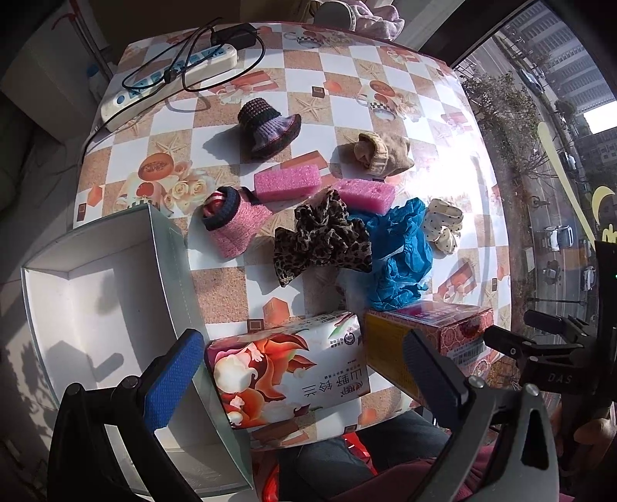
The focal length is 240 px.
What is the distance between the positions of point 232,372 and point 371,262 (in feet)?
0.561

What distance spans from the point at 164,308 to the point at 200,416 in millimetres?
146

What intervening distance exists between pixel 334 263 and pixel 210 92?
0.990 ft

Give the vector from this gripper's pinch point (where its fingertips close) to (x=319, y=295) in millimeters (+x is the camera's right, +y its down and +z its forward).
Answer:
(20, 3, 150)

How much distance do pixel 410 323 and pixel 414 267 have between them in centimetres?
6.8

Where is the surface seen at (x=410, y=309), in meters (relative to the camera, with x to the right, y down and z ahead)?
(0.108, 0.047, 0.218)

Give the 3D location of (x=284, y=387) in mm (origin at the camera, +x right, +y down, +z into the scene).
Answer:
(-17, 117, 201)

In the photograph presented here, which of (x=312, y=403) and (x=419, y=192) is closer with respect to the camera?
(x=312, y=403)

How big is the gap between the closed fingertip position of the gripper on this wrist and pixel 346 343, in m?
0.107

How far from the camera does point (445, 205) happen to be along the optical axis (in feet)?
0.879

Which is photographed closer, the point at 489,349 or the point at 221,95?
the point at 489,349

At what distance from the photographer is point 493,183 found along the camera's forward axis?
367 mm

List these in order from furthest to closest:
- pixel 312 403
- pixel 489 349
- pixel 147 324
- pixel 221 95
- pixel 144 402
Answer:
pixel 221 95 > pixel 147 324 > pixel 312 403 > pixel 489 349 > pixel 144 402

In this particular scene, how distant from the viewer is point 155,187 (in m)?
0.245

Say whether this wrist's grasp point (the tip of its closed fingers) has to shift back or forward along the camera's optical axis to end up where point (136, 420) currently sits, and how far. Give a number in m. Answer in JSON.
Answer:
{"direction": "back", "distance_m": 0.082}

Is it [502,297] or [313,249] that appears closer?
[313,249]

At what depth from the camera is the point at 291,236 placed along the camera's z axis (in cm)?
23.5

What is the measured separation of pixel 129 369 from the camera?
0.221 metres

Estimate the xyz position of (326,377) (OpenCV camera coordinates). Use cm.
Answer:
(2.3, 11.0, 21.0)

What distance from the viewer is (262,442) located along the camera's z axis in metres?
0.247

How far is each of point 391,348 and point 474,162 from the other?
0.418m

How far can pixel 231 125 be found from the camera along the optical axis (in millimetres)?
267

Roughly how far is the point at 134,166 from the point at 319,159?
0.825 feet

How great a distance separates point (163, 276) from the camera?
159 mm

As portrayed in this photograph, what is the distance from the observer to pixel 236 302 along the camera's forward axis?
261 millimetres

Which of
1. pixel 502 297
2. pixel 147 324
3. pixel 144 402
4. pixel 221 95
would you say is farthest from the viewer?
pixel 502 297

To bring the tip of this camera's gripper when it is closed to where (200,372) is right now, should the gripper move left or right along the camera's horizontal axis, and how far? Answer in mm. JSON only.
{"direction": "left", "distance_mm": 88}
